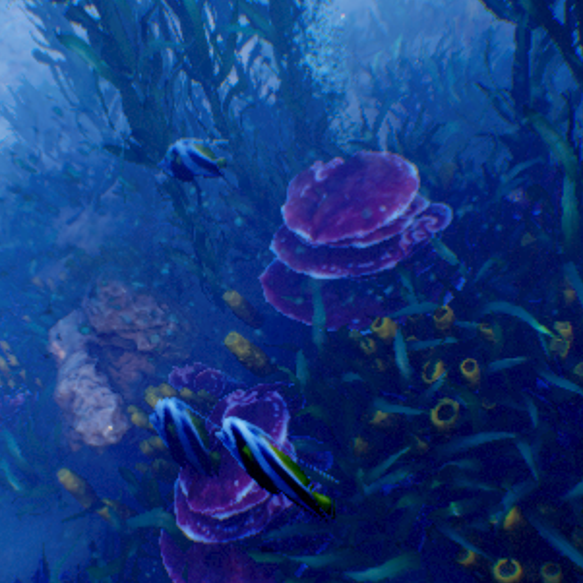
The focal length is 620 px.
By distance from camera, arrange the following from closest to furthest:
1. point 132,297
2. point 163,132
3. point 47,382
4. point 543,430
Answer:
point 543,430 < point 163,132 < point 132,297 < point 47,382

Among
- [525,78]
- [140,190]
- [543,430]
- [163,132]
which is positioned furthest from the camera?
[140,190]

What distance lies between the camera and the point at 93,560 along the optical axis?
15.9 ft

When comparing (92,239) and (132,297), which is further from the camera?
(92,239)

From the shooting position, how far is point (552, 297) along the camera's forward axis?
480cm

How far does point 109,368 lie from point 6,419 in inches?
63.2

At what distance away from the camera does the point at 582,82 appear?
4154 millimetres

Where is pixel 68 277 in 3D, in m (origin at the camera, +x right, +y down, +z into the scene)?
(-3.40, -0.19, 9.10)

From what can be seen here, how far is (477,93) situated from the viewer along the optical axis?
845 cm

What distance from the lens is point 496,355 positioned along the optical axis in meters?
4.33

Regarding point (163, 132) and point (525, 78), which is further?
point (163, 132)

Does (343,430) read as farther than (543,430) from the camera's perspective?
Yes

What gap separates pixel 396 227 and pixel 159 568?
348cm

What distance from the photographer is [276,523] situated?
4490 millimetres

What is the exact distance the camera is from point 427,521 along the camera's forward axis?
4169 mm

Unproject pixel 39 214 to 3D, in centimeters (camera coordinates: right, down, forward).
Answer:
(-433, -131, 1026)

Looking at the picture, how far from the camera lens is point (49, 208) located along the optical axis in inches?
413

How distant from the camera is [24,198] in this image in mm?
10397

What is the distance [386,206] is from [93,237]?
6.33 metres

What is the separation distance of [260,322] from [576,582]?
3.45m

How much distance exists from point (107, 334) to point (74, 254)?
3.79 metres

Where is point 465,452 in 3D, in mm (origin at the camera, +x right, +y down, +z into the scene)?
(1197, 1152, 4493)

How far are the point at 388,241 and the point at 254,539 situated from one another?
2582 mm
